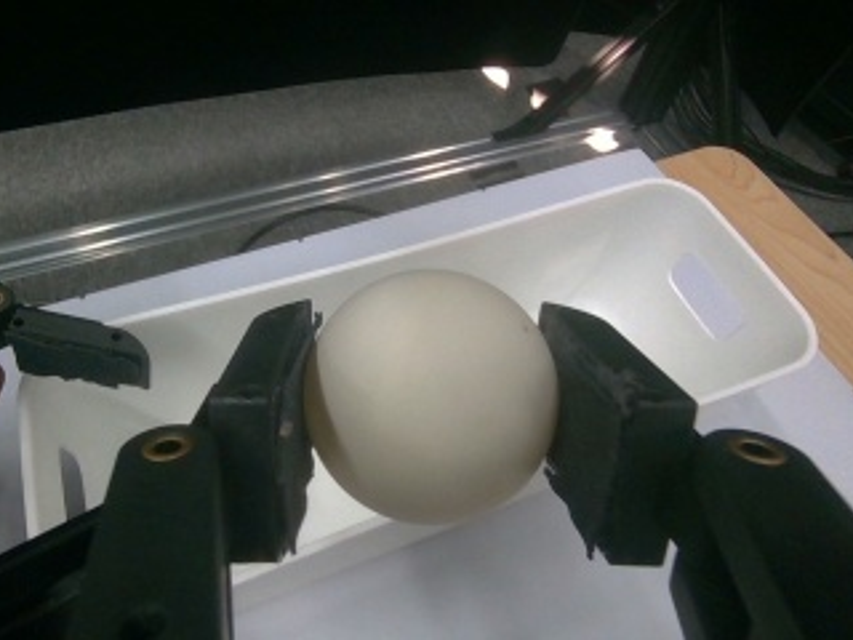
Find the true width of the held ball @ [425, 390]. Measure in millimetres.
37 millimetres
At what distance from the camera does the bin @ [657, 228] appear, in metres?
0.270 metres
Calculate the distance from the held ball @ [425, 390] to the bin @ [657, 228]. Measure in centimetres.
23.3 centimetres
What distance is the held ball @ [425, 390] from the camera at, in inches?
3.3 inches
